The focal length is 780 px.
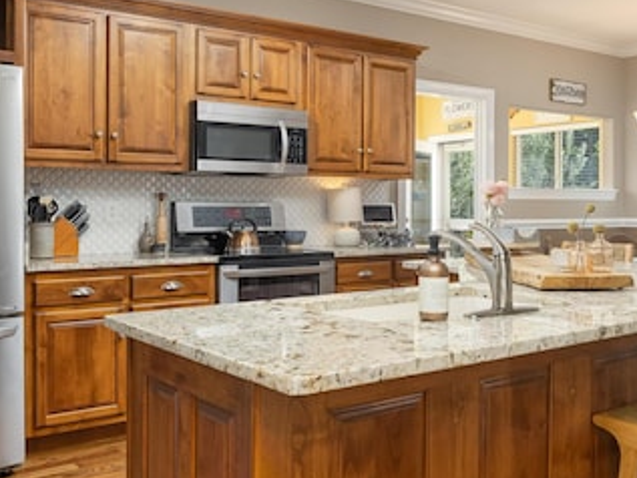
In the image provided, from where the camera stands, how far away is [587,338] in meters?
1.85

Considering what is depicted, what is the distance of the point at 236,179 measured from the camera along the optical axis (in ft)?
15.7

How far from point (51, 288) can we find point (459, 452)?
95.3 inches

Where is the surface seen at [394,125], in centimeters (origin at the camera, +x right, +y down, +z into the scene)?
(50, -74, 507)

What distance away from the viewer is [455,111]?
829cm

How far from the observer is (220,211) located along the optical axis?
4.63m

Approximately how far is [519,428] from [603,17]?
4869 mm

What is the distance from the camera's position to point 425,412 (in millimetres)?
1774

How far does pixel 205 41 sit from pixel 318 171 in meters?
1.02

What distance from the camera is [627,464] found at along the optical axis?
2052mm

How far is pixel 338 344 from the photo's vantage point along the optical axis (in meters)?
1.71

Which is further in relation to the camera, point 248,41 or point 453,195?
point 453,195

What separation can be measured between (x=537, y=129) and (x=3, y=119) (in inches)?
198

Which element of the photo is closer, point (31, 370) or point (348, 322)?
point (348, 322)

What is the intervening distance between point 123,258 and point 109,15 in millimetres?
1232

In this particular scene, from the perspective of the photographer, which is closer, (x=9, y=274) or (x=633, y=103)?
(x=9, y=274)

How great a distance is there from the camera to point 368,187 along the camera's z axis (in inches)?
214

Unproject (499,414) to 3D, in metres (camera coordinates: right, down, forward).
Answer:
(0.45, 0.43, 1.92)

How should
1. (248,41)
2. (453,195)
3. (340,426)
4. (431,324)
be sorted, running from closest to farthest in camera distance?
(340,426)
(431,324)
(248,41)
(453,195)

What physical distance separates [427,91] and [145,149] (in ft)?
7.77

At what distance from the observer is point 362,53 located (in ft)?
16.1

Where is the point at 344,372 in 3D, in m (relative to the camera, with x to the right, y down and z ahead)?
(0.05, 0.24, 1.44)

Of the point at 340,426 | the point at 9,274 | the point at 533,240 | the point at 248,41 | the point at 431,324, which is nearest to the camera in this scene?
the point at 340,426
